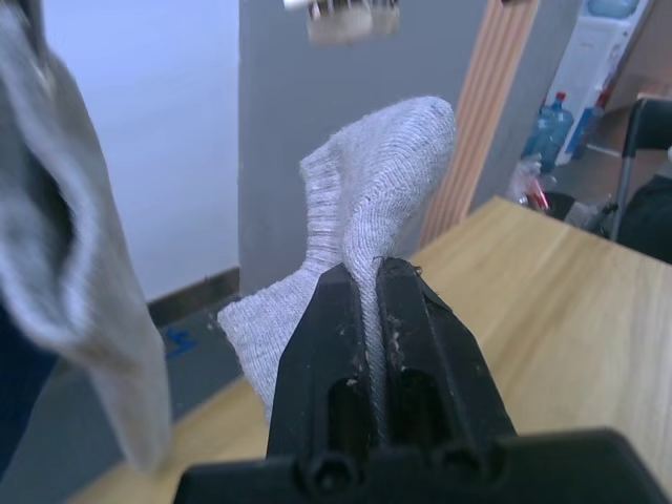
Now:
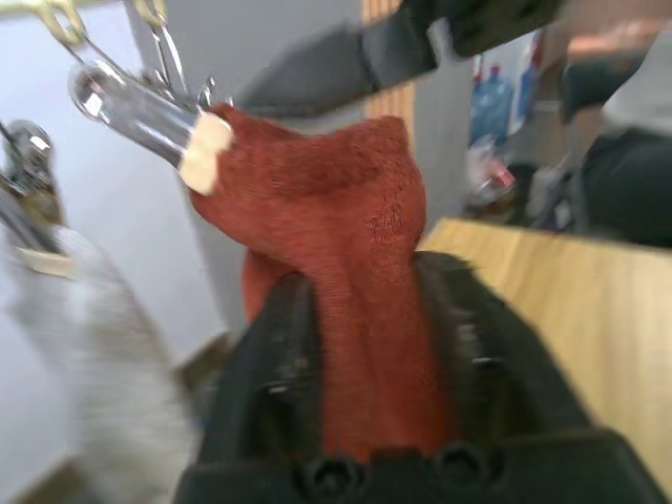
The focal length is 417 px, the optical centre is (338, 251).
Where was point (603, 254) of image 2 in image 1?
[645, 265]
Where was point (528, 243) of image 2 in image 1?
[576, 237]
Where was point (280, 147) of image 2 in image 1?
moved
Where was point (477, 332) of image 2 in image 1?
on the gripper
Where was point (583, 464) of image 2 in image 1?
on the gripper
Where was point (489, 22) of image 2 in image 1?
out of view
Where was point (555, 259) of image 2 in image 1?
[599, 257]
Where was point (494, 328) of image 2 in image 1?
on the gripper
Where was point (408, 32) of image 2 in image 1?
out of view
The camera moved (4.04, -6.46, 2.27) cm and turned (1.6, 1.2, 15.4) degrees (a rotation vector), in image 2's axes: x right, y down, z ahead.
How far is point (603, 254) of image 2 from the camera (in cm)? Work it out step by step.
Same point in image 1: (645, 265)
Lens distortion: small
Without the rotation = (645, 265) rotated by (-1.6, -1.2, -15.4) degrees = (626, 197)
Parallax in y = 197 - 254 = -57 px
Pixels from centre = 197 - 251 = -54 px
Depth = (focal length * move down - pixels from centre * move ahead) / parallax = (417 * (-6.46) - (-54) * 2.27) / (-57) = (-2693.82 - (-122.58)) / (-57) = -2571.24 / (-57) = 45.1 cm
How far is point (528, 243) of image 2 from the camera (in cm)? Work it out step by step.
Same point in image 1: (576, 237)
Lens distortion: small
Without the rotation = (576, 237) rotated by (-1.6, -1.2, -15.4) degrees = (554, 188)
Parallax in y = 188 - 243 = -55 px
Pixels from centre = 188 - 251 = -63 px
Depth = (focal length * move down - pixels from centre * move ahead) / parallax = (417 * (-6.46) - (-63) * 2.27) / (-55) = (-2693.82 - (-143.01)) / (-55) = -2550.81 / (-55) = 46.4 cm
